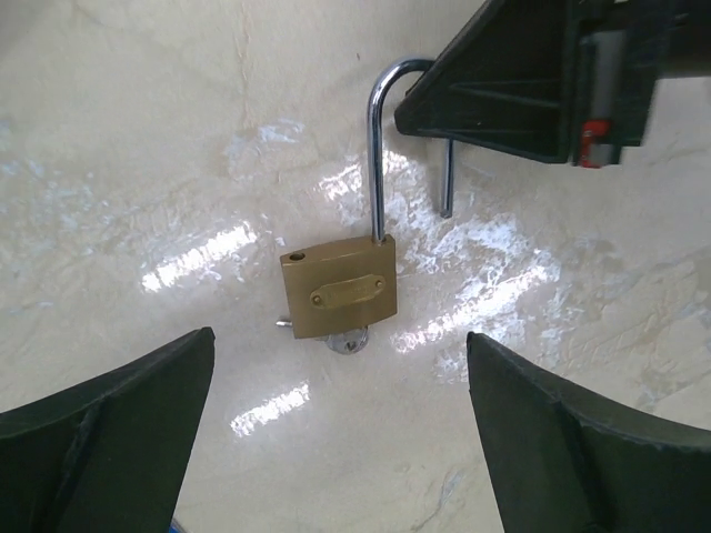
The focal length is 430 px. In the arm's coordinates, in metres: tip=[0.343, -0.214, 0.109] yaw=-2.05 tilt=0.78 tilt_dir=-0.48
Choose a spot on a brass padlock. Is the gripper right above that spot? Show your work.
Brass padlock: at (341, 282)
Where the gripper would land: (344, 312)
Offset right in the image: about -0.001 m
Offset up in the image: about 0.015 m
Image right, in the arm's axes = (cos(yaw), sin(yaw)) = (cos(-2.05), sin(-2.05)) = (-0.461, -0.887)
Image up, in the arm's axes = (-sin(yaw), cos(yaw)) = (0.887, -0.461)
Move = offset right * image right + offset up * image up = -0.001 * (-0.461, -0.887) + 0.015 * (0.887, -0.461) = (0.014, -0.006) m
Target = tip + move = (0.343, -0.214) + (0.014, -0.006) = (0.357, -0.220) m
Length of the move = sqrt(0.014^2 + (-0.006)^2) = 0.015 m
Lined up (within 0.02 m)? 0.015 < 0.02, so yes
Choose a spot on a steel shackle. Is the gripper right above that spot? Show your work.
Steel shackle: at (408, 66)
Where the gripper would land: (344, 312)
Offset right in the image: about 0.029 m
Offset up in the image: about 0.112 m
Image right, in the arm's axes = (cos(yaw), sin(yaw)) = (cos(-2.05), sin(-2.05)) = (-0.461, -0.887)
Image up, in the arm's axes = (-sin(yaw), cos(yaw)) = (0.887, -0.461)
Move = offset right * image right + offset up * image up = 0.029 * (-0.461, -0.887) + 0.112 * (0.887, -0.461) = (0.086, -0.077) m
Target = tip + move = (0.343, -0.214) + (0.086, -0.077) = (0.429, -0.291) m
Length of the move = sqrt(0.086^2 + (-0.077)^2) = 0.115 m
Lined up (within 0.02 m)? 0.115 >= 0.02, so no
